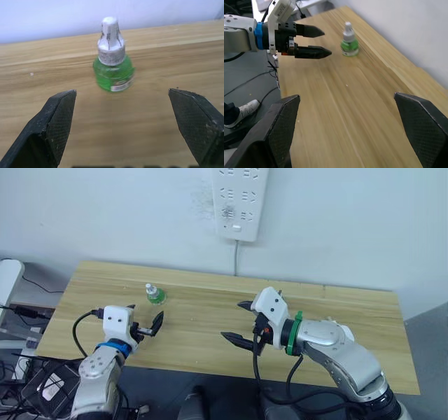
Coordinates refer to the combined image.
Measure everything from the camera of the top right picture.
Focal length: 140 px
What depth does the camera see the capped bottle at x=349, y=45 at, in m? 0.327 m
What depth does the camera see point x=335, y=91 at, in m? 0.288 m
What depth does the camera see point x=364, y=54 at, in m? 0.340 m
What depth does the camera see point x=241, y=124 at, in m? 0.978 m
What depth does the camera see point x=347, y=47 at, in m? 0.332 m
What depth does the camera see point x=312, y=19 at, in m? 0.493 m
